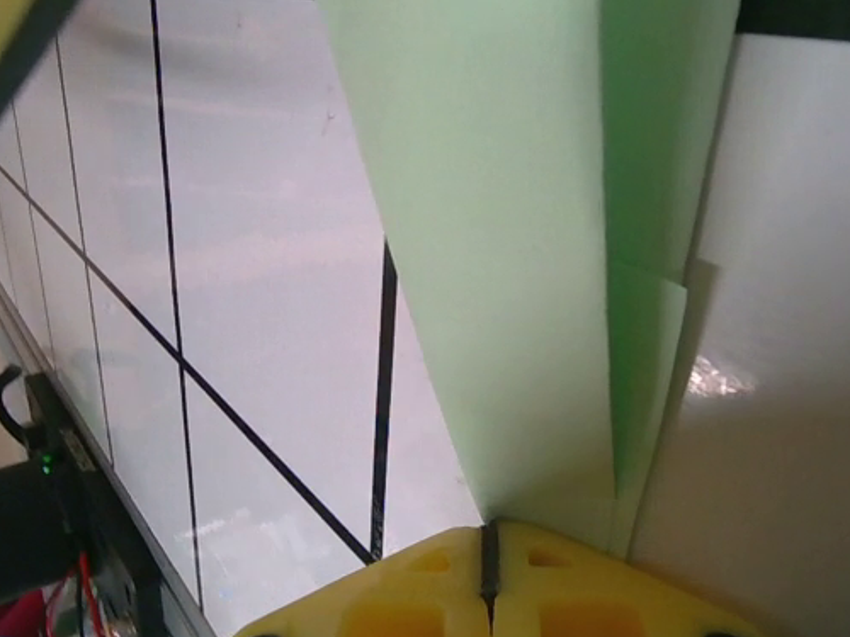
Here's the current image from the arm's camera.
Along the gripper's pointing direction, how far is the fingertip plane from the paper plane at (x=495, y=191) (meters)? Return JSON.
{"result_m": 0.009}

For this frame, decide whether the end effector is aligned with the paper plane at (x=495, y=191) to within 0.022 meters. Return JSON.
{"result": false}

